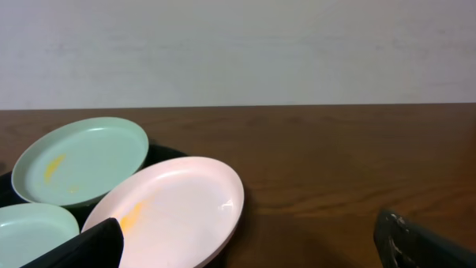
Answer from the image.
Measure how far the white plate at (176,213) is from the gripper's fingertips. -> approximately 23 cm
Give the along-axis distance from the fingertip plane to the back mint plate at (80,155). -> approximately 29 cm
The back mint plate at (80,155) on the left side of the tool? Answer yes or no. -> yes
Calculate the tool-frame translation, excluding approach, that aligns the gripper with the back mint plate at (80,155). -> 26 cm left, 12 cm down
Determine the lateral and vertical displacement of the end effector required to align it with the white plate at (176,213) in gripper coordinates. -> 8 cm left, 13 cm down
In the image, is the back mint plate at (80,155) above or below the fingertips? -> above
